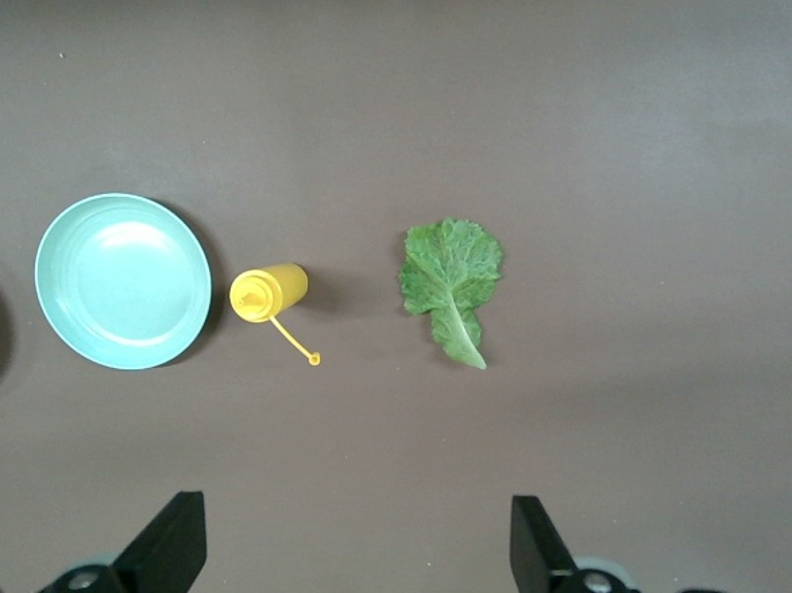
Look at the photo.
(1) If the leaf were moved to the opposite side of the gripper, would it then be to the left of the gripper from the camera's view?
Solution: yes
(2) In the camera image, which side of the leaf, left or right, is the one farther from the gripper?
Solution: right
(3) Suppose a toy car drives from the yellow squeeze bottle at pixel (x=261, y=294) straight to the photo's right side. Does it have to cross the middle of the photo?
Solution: yes
